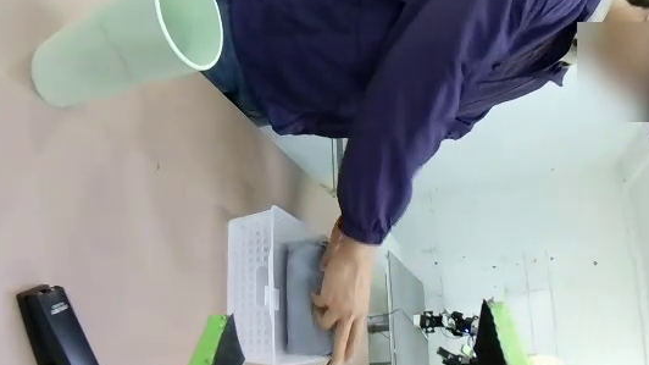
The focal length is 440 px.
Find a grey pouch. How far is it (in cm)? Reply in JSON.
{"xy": [306, 339], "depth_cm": 67.2}
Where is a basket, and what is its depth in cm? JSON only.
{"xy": [258, 238], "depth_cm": 57.3}
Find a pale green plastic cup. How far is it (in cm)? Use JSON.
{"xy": [157, 31], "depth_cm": 26.8}
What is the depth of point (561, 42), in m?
0.604
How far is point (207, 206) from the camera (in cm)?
56.7
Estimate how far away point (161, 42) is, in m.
0.274
